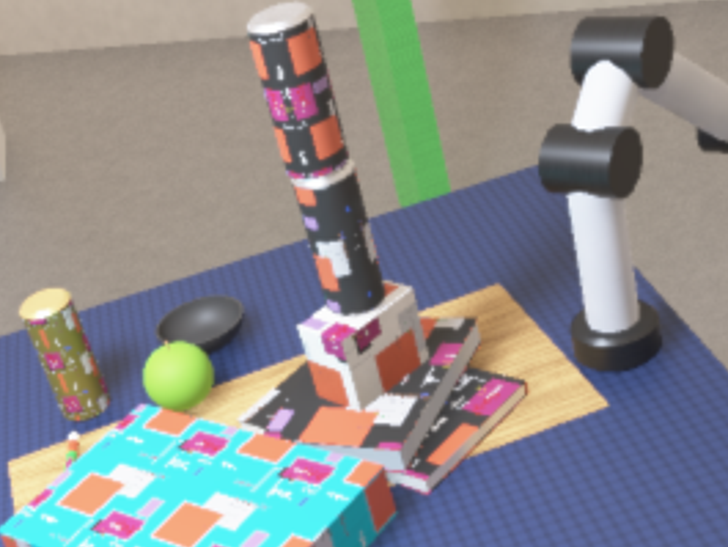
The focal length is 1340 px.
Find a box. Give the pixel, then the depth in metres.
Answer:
[201, 529], 1.068 metres

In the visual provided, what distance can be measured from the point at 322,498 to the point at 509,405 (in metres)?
0.220

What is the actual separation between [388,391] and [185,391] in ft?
0.705

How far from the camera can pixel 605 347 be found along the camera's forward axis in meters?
1.209

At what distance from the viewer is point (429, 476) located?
3.706 feet

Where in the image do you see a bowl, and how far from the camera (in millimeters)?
(201,322), 1456 millimeters

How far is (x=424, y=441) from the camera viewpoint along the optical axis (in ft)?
3.835

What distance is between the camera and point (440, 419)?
1192mm

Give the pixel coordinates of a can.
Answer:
(64, 353)

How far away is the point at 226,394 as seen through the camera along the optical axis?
1.335 m

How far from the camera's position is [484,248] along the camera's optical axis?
57.94 inches

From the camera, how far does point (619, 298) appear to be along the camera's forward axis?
3.940ft

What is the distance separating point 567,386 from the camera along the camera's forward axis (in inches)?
48.08

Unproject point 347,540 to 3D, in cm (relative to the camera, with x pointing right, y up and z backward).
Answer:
(-1.2, -21.2, -106.2)

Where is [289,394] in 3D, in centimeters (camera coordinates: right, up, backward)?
(-7.0, -11.5, -128.0)
